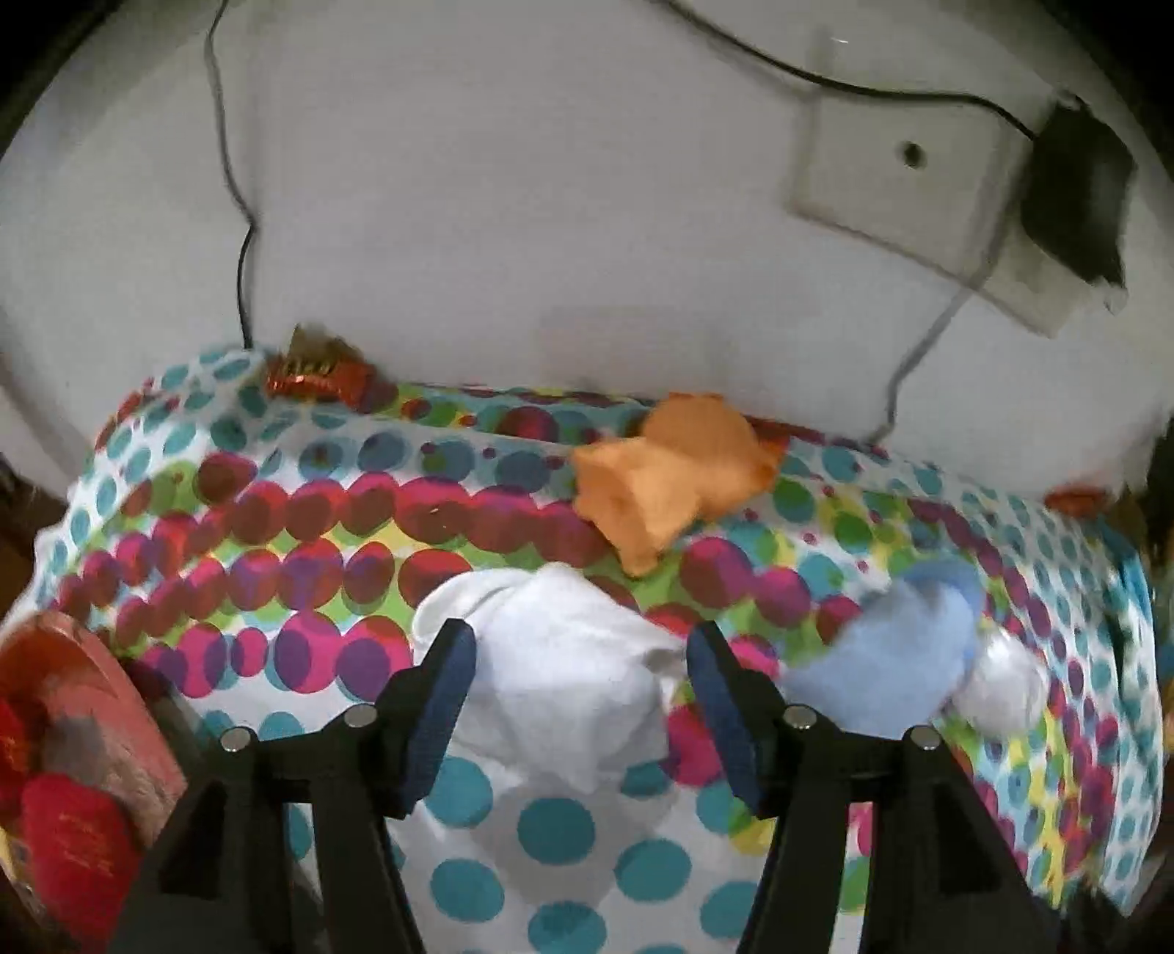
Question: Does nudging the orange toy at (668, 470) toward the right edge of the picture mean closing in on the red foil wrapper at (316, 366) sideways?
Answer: no

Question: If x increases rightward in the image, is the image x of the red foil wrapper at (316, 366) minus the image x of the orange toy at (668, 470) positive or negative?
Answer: negative

